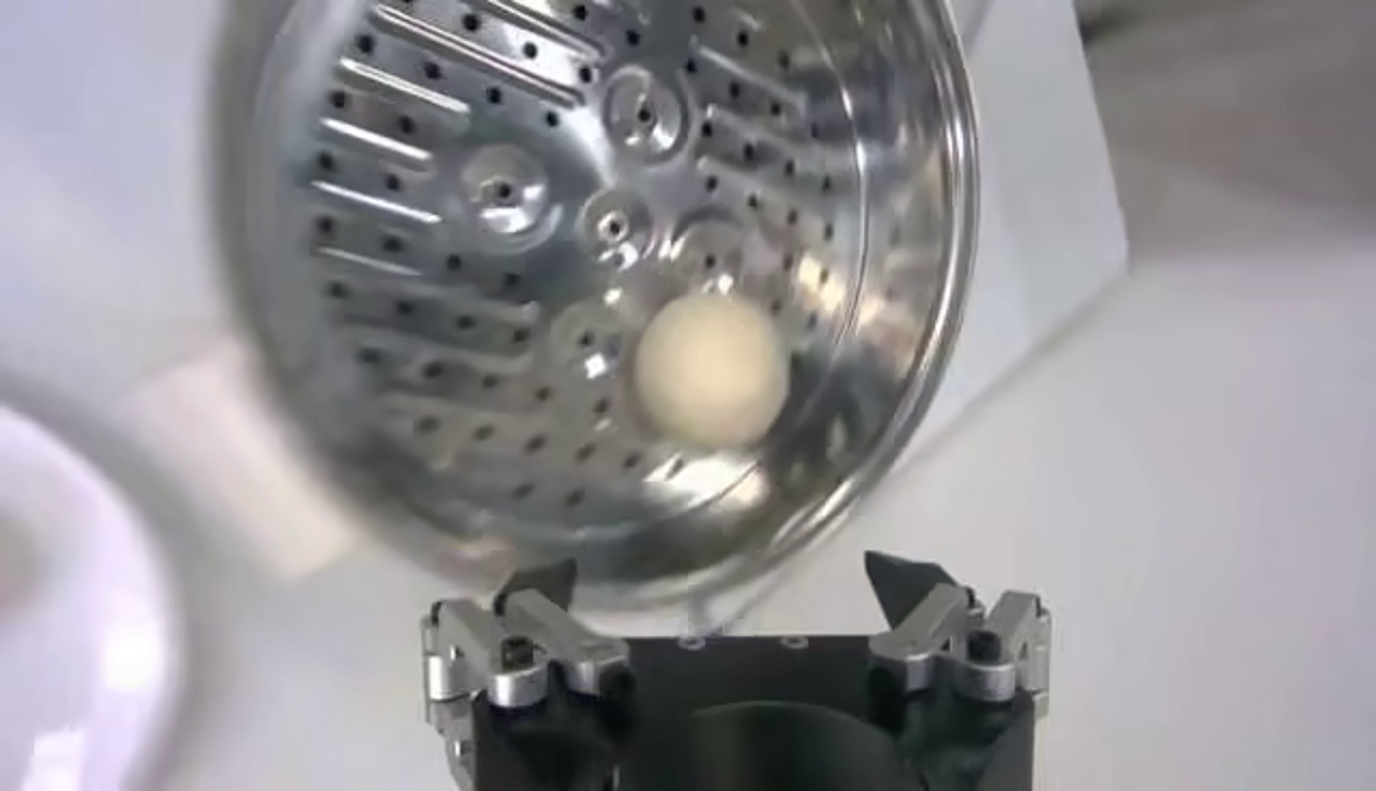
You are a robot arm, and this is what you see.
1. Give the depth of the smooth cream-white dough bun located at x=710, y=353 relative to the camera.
Looks like 0.323 m.
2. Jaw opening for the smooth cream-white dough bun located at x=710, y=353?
About 0.072 m, judging by the image.
